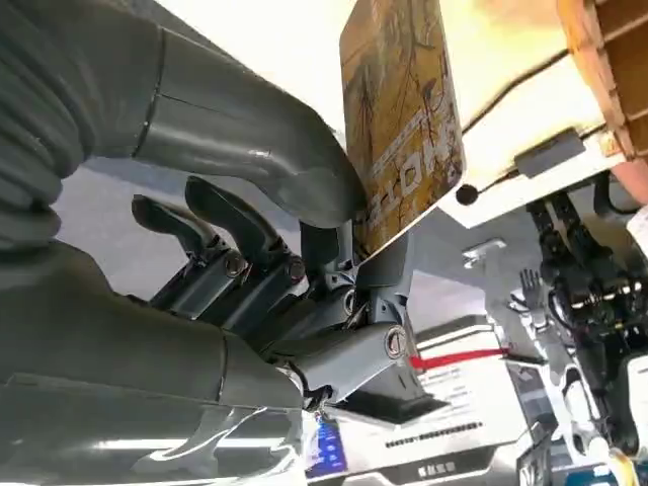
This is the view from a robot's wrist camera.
Prompt: How far away does the point at (499,461) sit from the point where this was shot? Use a full sentence.
Response: Relative to the camera, the point at (499,461) sits at a depth of 6.66 m.

Prompt: How far is the point at (647,200) from where the picture was taken? Use a full sentence.
Response: The point at (647,200) lies at roughly 0.95 m from the camera.

Prompt: Need the farther of the point at (604,377) and the point at (414,453) from the camera. Use a full sentence.
Response: Out of the point at (604,377) and the point at (414,453), the one further from the camera is the point at (414,453).

Prompt: Next, the distance between the point at (627,412) and the point at (499,461). Use a full sentence.
Response: The point at (627,412) and the point at (499,461) are 5.93 m apart.

Prompt: Of the point at (627,412) and the point at (486,422), which lies nearer to the camera? Use a full sentence.
Response: Of the point at (627,412) and the point at (486,422), the lower depth value goes to the point at (627,412).

